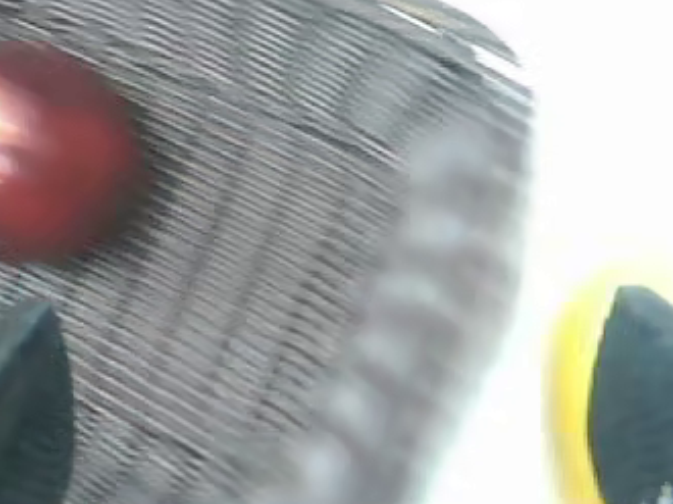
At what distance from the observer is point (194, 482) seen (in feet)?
1.076

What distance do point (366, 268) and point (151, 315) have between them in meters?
0.072

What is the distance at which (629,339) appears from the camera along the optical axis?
0.359 ft

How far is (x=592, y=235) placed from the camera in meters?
0.318

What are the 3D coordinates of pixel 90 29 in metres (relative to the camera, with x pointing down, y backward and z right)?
(-0.075, -0.333, -0.083)

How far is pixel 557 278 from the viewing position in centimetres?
31.8

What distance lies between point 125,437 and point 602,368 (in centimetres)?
23.6

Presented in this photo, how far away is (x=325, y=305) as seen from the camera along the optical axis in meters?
0.325

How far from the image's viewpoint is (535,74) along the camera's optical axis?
320 millimetres

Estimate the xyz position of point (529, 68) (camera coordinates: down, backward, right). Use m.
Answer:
(-0.059, -0.320, 0.062)

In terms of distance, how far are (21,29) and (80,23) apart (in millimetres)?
21

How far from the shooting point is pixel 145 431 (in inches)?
12.97

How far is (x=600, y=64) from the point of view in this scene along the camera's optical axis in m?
0.318

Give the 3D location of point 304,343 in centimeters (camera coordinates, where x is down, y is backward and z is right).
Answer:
(2.9, -32.6, -1.0)

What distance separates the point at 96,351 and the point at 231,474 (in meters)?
0.059

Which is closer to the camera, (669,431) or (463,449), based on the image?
(669,431)

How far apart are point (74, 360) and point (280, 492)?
0.260 feet

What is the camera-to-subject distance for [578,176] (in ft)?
1.044

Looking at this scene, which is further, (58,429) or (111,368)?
(111,368)
